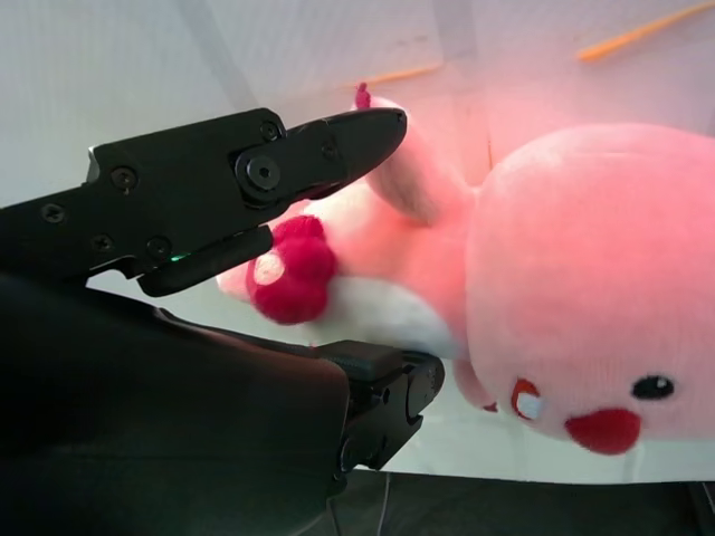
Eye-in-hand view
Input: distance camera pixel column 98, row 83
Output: 7.2 in
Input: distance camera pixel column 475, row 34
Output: 5.8 in
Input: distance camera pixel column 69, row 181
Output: 8.9 in
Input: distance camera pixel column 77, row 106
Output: 7.6 in
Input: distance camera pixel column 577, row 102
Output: 6.2 in
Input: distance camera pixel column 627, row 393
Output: 4.7 in
